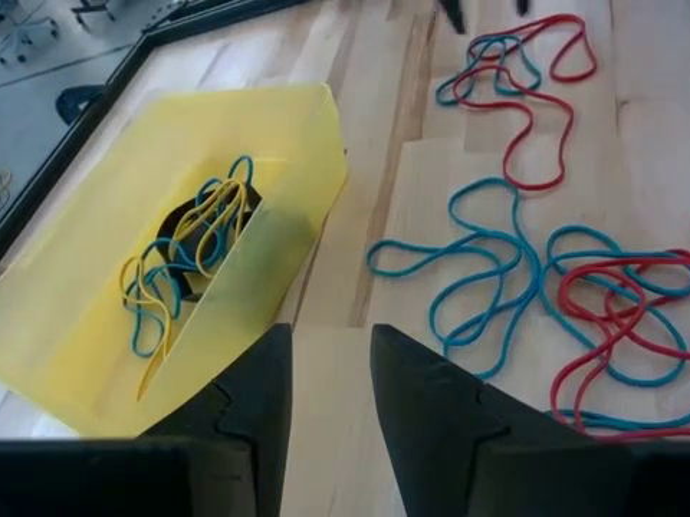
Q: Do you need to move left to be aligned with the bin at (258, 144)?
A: yes
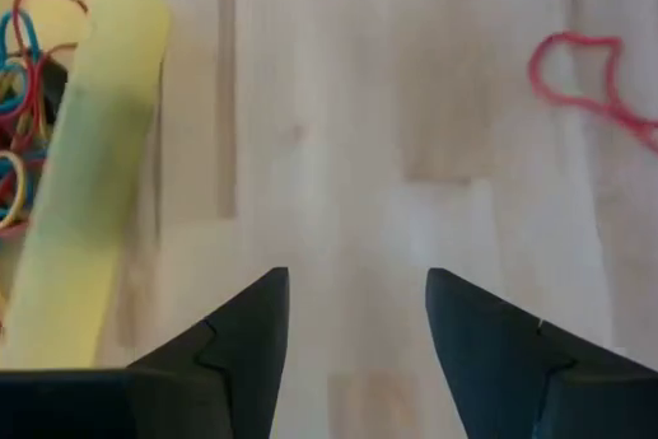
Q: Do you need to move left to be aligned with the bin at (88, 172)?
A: yes
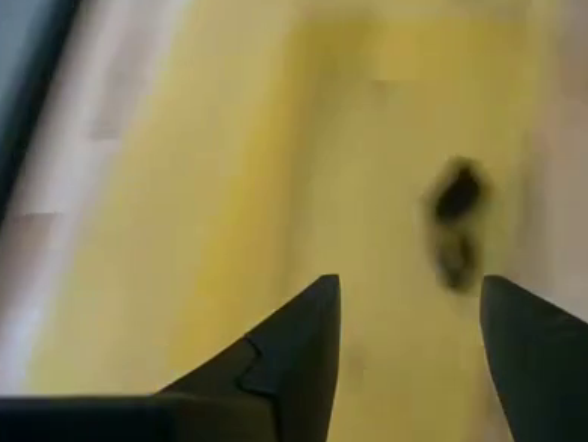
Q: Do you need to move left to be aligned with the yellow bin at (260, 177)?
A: yes
